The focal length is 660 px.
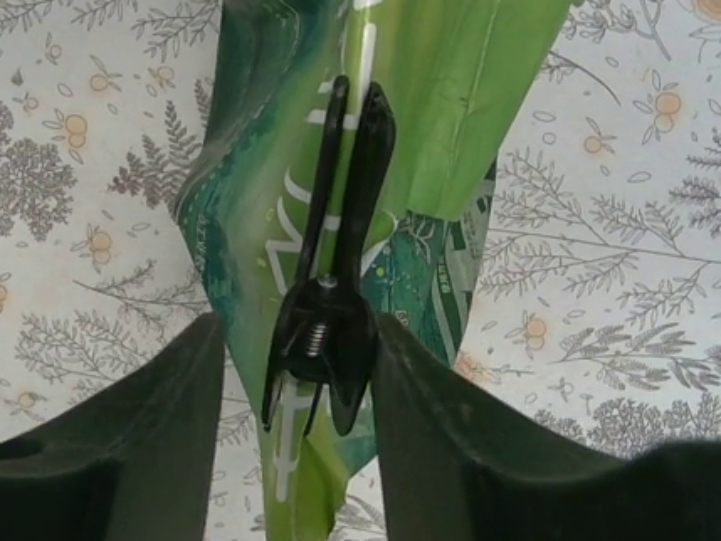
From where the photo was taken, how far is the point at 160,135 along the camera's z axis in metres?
0.32

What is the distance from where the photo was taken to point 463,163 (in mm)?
211

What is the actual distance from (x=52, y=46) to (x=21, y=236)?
9.7 centimetres

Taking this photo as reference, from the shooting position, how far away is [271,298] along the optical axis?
0.595 feet

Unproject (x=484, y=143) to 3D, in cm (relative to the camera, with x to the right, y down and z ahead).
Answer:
(3.9, -4.1, 21.4)

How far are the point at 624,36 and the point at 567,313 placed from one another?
142mm

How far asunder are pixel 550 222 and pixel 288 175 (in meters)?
0.21

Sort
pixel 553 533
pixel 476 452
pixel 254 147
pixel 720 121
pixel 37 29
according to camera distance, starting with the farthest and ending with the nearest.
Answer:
pixel 720 121, pixel 37 29, pixel 254 147, pixel 476 452, pixel 553 533

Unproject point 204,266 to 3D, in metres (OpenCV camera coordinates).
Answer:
(-0.051, -0.001, 0.214)

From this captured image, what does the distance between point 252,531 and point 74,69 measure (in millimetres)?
258

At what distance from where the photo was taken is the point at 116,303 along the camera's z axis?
1.090 feet

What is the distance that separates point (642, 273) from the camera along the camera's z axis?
0.35 metres

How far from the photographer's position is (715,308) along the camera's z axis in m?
0.36

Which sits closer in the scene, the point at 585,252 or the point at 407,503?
the point at 407,503

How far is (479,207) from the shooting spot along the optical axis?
281 mm

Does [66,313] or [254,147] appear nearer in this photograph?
[254,147]

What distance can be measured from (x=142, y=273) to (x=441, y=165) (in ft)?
0.62

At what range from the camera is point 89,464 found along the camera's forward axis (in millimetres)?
64

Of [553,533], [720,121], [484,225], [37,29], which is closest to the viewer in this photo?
[553,533]

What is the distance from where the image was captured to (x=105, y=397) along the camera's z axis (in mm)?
93

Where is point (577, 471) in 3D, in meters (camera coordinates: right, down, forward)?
(0.021, 0.020, 0.069)

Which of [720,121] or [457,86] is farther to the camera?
[720,121]

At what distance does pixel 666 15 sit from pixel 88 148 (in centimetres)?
29.7
